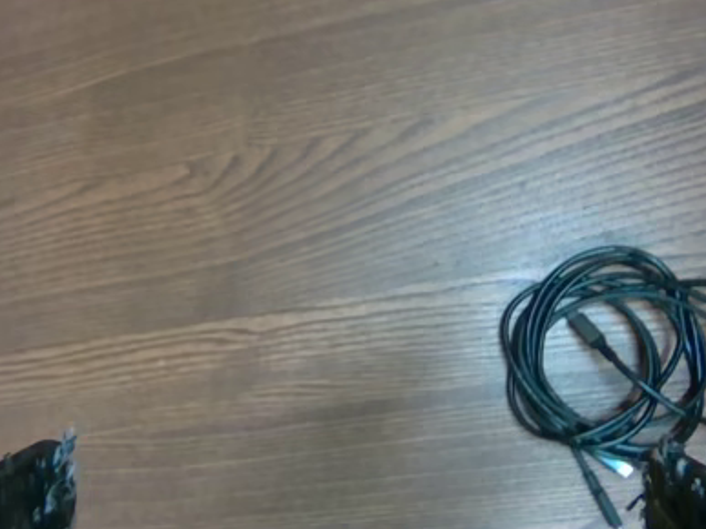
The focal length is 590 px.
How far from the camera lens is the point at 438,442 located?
1.280 ft

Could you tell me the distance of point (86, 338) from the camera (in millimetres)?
444

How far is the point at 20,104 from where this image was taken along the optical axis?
0.489 m

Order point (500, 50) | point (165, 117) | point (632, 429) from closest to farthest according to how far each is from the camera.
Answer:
1. point (632, 429)
2. point (500, 50)
3. point (165, 117)

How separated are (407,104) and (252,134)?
0.388ft

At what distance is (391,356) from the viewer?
40.5cm

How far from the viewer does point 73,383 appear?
0.440 meters

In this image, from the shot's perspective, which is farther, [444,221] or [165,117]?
[165,117]

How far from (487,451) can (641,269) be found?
0.514 feet

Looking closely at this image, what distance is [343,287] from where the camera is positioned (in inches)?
16.47

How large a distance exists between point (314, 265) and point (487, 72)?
0.188 meters

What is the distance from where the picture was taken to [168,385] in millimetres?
427

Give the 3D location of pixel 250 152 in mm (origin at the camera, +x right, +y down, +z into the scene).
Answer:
(-76, -84, 448)

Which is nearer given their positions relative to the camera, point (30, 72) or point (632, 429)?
point (632, 429)

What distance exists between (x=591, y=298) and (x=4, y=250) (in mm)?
439

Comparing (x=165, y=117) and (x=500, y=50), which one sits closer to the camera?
(x=500, y=50)

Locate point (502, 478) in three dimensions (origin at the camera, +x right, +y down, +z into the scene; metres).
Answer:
(0.097, 0.139, 0.380)

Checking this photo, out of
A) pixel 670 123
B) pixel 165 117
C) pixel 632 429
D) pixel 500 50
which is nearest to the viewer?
pixel 632 429

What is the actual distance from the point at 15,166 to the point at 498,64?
386 mm

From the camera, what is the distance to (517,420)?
0.384 m

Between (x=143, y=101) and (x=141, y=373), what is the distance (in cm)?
21.1

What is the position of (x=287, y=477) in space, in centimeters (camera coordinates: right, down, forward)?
(-4.4, 14.5, 40.3)

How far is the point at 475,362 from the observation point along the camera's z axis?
0.395m
